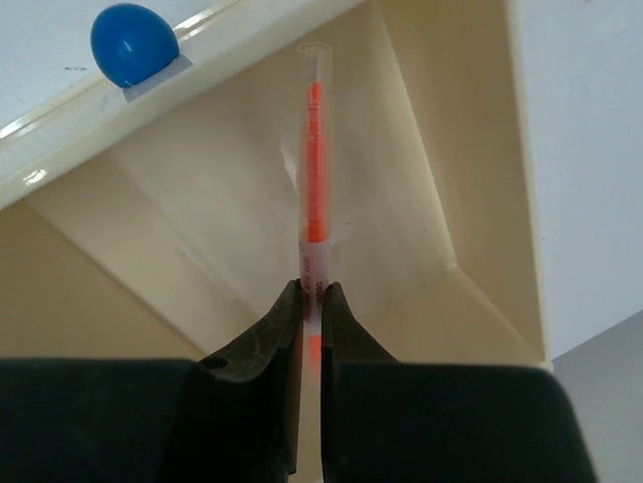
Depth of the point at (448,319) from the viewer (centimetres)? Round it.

20 centimetres, roughly.

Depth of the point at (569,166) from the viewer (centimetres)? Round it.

21 centimetres, roughly.

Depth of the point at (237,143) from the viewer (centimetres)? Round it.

15 centimetres, roughly.

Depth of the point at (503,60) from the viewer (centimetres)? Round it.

9 centimetres, roughly.

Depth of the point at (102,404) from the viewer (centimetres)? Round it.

3 centimetres, roughly.

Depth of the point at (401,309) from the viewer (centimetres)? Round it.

21 centimetres, roughly.

